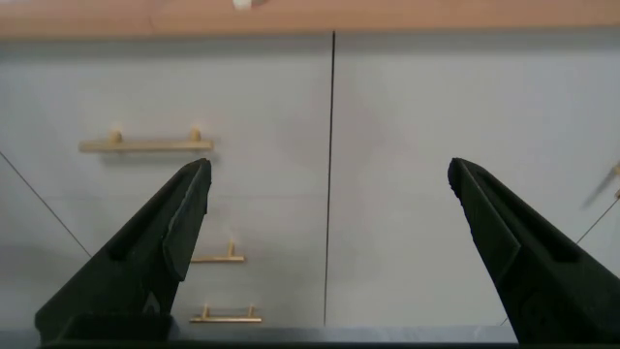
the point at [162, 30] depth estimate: 27cm
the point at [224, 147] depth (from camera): 38cm
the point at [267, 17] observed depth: 27cm
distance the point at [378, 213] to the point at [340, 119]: 19cm
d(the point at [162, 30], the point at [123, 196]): 26cm
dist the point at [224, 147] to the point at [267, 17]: 16cm
